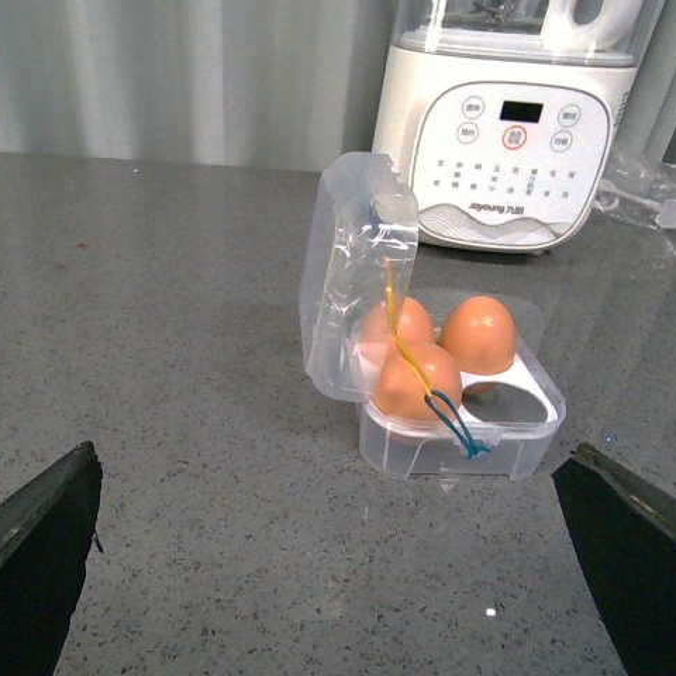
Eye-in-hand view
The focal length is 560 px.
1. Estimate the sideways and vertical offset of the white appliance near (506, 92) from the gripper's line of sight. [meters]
0.170 m right / 0.024 m up
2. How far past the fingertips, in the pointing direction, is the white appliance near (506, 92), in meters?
approximately 0.397 m
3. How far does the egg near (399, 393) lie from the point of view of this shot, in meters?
approximately 0.261 m
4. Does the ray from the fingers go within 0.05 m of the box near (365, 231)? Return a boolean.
true
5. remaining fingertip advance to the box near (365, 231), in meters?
approximately 0.136 m
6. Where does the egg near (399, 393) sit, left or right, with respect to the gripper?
right
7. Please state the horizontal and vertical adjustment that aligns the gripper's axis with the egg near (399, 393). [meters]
0.048 m right / 0.080 m down
